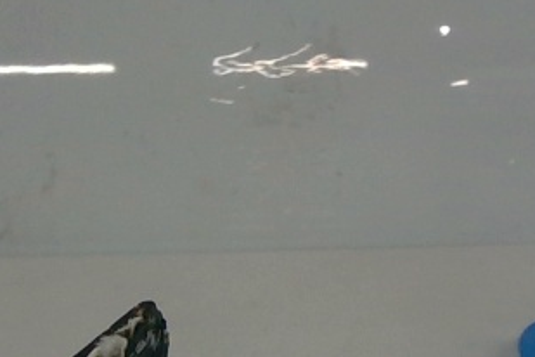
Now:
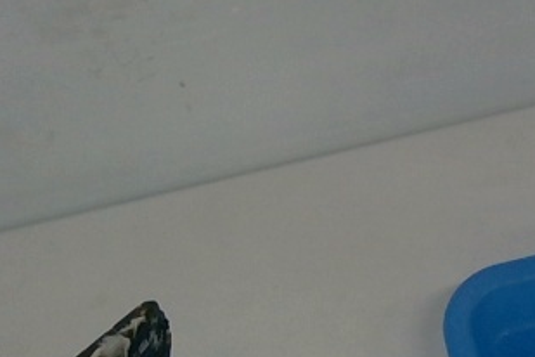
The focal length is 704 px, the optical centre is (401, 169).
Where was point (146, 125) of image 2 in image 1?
[305, 197]
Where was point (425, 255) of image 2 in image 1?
[502, 317]
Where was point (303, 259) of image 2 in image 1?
[409, 306]
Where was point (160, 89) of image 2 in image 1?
[323, 172]
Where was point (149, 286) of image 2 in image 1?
[289, 305]
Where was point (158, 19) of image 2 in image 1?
[338, 123]
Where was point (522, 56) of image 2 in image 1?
out of view
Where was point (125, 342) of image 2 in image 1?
on the gripper
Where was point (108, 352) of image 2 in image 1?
on the gripper
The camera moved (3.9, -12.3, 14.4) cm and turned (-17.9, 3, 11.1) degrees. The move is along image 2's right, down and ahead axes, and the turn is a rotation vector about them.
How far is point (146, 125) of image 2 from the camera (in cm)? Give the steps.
In image 1: (305, 197)
Lens distortion: small
Corrected for the turn = (305, 197) rotated by (17.9, -3, -11.1) degrees = (249, -4)
Shift in y = -4 − 125 = -129 px
Pixels from centre = -4 − 169 = -173 px
Depth = (focal length × move down − pixels from centre × move ahead) / shift = (704 × (-12.3) − (-173) × 14.4) / (-129) = (-8659.2 − (-2491.2)) / (-129) = -6168 / (-129) = 47.8 cm
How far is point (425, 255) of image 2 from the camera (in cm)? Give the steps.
In image 1: (502, 317)
Lens distortion: small
Corrected for the turn = (502, 317) rotated by (17.9, -3, -11.1) degrees = (468, 77)
Shift in y = 77 − 255 = -178 px
Pixels from centre = 77 − 169 = -92 px
Depth = (focal length × move down − pixels from centre × move ahead) / shift = (704 × (-12.3) − (-92) × 14.4) / (-178) = (-8659.2 − (-1324.8)) / (-178) = -7334.4 / (-178) = 41.2 cm
